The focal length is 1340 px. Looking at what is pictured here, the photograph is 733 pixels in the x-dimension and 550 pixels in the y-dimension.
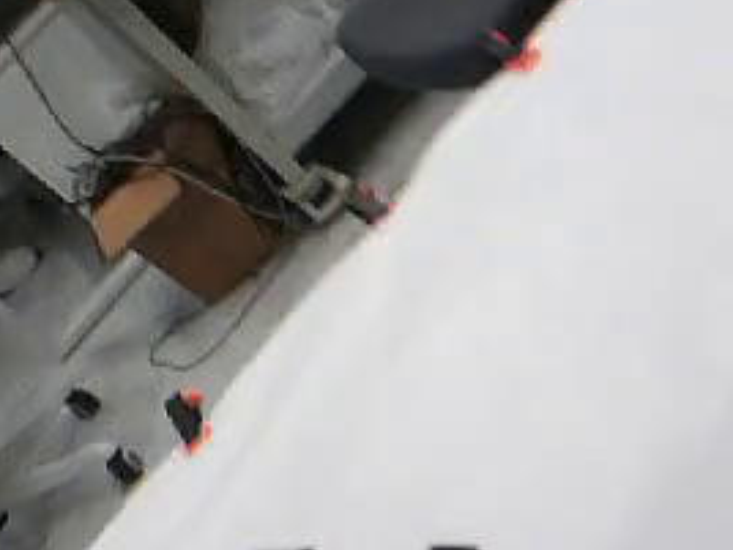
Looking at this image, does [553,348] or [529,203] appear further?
[529,203]

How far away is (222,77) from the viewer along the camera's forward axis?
2.40 meters

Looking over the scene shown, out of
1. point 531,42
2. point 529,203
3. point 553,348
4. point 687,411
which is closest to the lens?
point 687,411

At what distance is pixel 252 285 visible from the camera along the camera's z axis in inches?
93.82

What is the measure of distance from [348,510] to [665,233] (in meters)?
0.18

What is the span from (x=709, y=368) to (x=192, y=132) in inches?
77.80

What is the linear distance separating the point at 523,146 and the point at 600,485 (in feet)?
0.81

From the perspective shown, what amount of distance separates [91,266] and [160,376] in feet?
1.87

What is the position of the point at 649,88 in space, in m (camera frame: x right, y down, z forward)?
(0.138, -0.090, 0.652)

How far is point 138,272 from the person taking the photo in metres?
2.74

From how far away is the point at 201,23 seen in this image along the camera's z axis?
250.3cm

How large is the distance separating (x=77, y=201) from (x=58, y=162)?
11.4 cm

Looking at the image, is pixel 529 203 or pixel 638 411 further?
pixel 529 203

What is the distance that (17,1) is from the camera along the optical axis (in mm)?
2577

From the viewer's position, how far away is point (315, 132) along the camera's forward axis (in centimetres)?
244.2

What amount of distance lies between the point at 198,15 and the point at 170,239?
0.46 metres

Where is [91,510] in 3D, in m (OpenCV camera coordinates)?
(-0.456, 0.390, 2.222)

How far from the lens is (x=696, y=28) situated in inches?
25.88

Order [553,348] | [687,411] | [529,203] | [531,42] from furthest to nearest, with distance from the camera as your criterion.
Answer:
[531,42], [529,203], [553,348], [687,411]

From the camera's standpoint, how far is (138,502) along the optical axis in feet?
2.39

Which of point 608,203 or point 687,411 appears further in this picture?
point 608,203

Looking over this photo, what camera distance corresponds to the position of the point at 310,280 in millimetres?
2255

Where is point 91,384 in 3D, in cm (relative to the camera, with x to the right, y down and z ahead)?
(-53.2, 21.2, 258.9)
